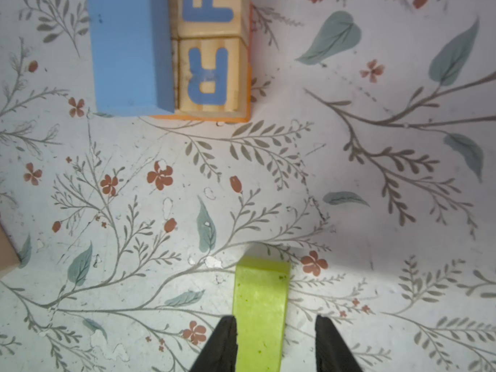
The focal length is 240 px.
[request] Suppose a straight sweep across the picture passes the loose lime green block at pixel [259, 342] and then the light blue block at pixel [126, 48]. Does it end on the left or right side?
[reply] Left
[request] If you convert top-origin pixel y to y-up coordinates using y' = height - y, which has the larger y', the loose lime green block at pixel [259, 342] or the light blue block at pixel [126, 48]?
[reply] The light blue block
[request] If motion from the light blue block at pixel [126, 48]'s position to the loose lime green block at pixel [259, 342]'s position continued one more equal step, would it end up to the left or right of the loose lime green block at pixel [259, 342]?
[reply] Right
